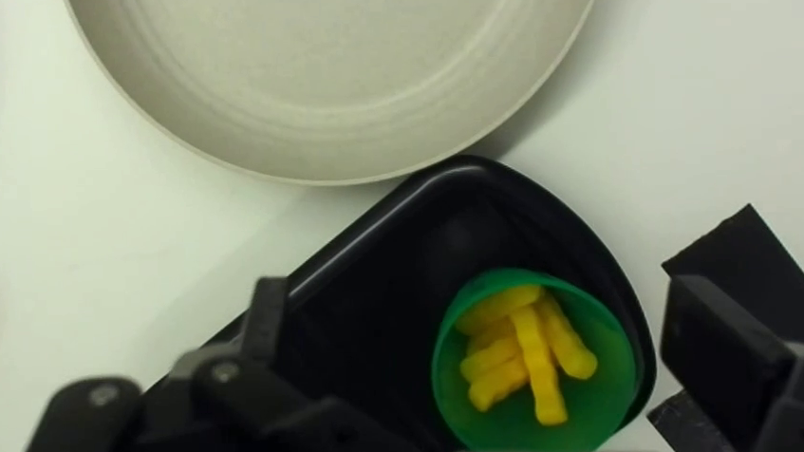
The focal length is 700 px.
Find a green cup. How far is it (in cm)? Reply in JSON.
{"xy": [507, 429], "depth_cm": 30.3}
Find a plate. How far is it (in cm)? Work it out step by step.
Position in the image: (329, 11)
Endpoints: (78, 25), (581, 25)
Size in pixels = 581 − 78 = 503 px
Physical size ≈ 22.3 cm
Distance from the camera = focal length × physical size ÷ size in pixels = 700 × 22.3 ÷ 503 = 31.0 cm
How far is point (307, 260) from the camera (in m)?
0.362
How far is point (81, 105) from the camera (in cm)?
36.3
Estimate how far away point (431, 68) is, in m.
0.333
